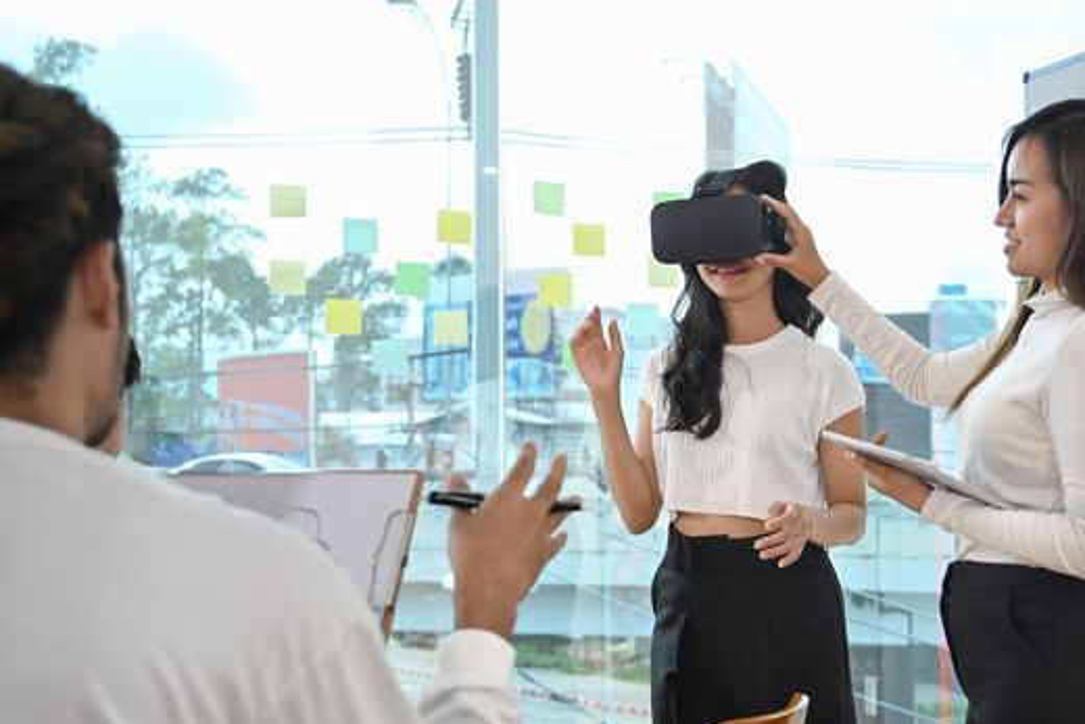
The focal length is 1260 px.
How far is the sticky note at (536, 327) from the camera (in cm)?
359.8
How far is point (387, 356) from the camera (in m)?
3.574
